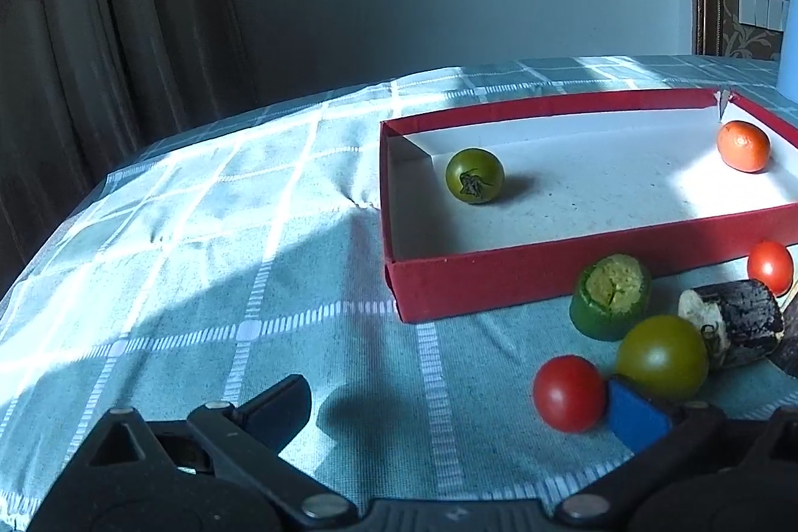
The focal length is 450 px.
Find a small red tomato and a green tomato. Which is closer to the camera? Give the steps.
Small red tomato: at (770, 268), depth ≈ 17.4 cm
Green tomato: at (474, 176), depth ≈ 24.6 cm
Comparison: 17.4 < 24.6
Closer: small red tomato
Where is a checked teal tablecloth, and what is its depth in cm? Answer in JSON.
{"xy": [230, 263], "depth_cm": 25.0}
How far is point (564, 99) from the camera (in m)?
0.330
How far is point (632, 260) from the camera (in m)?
0.169
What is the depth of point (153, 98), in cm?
74.7
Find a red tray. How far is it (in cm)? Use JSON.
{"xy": [627, 236], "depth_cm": 17.6}
